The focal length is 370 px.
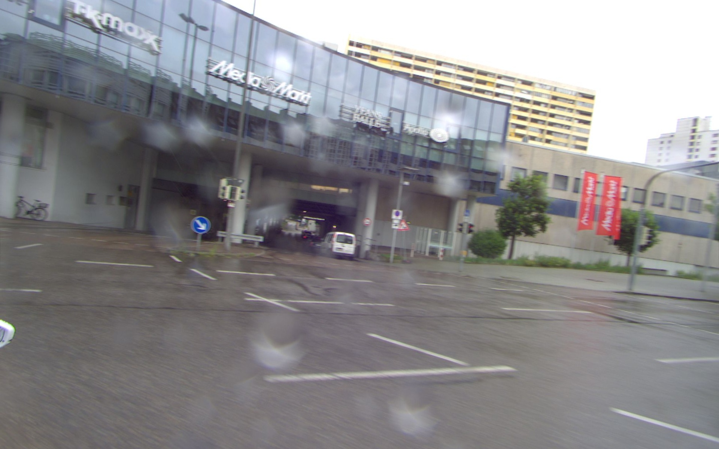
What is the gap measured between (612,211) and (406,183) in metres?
18.0

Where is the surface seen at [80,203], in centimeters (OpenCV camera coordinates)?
(-1710, -183, 2252)

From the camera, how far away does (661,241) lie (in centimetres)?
4037

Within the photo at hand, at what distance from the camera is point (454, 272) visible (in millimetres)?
20688

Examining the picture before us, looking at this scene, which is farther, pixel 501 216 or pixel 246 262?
pixel 501 216

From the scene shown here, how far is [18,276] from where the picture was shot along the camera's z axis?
647cm

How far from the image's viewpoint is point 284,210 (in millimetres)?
52735

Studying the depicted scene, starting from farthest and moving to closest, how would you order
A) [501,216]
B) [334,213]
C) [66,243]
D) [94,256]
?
1. [334,213]
2. [501,216]
3. [66,243]
4. [94,256]

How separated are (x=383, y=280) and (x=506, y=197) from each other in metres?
28.9

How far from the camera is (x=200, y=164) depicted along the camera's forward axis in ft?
105

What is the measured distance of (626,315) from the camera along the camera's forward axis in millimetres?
10257

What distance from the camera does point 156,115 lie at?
60.7ft

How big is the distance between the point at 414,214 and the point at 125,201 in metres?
24.4

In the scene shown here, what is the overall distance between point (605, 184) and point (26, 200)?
40514 millimetres

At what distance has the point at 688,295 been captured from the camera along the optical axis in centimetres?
1920

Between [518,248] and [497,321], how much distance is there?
108ft

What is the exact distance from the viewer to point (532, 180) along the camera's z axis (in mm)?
31198

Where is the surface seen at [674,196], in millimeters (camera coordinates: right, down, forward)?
(34281, -3998, 40439)

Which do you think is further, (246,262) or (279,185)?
(279,185)

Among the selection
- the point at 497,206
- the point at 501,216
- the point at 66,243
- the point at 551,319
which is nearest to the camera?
the point at 551,319

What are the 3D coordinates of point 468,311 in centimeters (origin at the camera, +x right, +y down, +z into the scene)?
(239, 165, 824)

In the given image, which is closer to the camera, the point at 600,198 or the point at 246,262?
the point at 246,262

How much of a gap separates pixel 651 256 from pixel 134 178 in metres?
51.3
